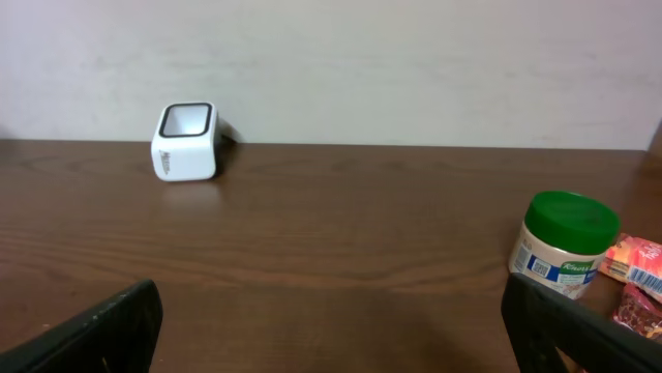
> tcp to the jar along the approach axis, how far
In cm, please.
16.0 centimetres
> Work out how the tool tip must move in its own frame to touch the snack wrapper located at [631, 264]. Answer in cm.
Right: 28.8 centimetres, then down: 13.0 centimetres, then forward: 18.8 centimetres
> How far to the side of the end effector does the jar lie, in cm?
Right: 19.6 centimetres
